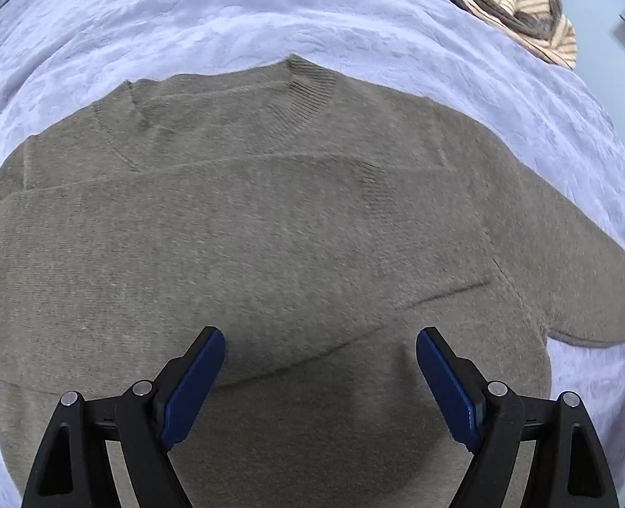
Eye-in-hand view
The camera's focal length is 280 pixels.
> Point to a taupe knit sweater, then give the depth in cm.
248,239, 14.1 centimetres
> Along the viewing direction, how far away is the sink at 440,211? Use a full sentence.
I can't find the sink in this picture.
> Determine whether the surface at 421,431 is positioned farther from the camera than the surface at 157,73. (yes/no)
No
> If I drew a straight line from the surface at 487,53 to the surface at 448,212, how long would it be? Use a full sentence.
In the real scene, the surface at 487,53 and the surface at 448,212 are separated by 24.0 centimetres, point to point.
